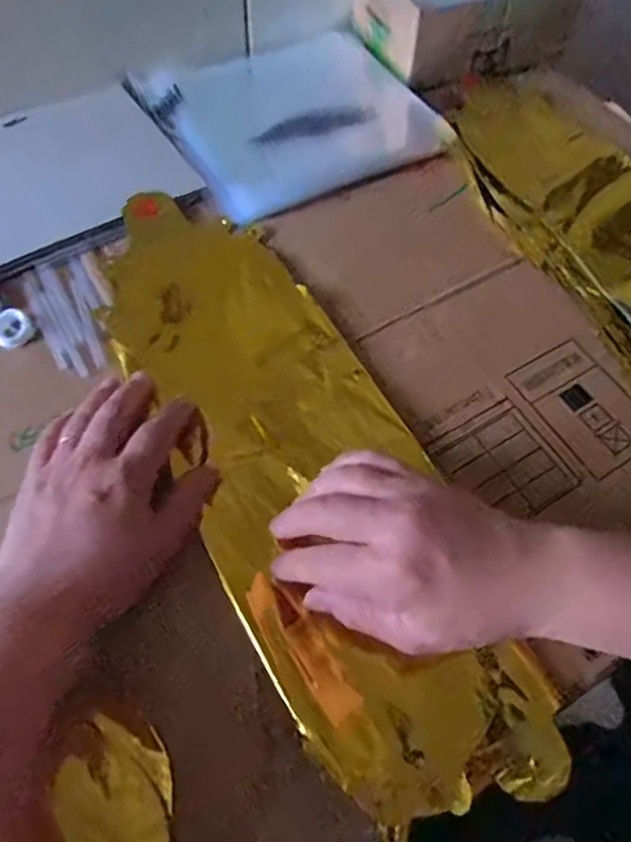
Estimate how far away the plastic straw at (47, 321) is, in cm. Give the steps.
Endpoints: (32, 273), (62, 369)
Actual size ≈ 7.0 cm
Size in pixels = sqrt((62 - 32)^2 + (369 - 273)^2) = 101 px
Focal length ≈ 560 px
Distance from the camera = focal length * actual size / size in pixels = 560 * 7.0 / 101 = 38.8 cm
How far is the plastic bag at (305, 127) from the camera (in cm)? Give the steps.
Endpoints: (123, 83), (450, 135)
Actual size ≈ 29.8 cm
Size in pixels = sqrt((450 - 123)^2 + (135 - 83)^2) = 331 px
Distance from the camera = focal length * actual size / size in pixels = 560 * 29.8 / 331 = 50.4 cm
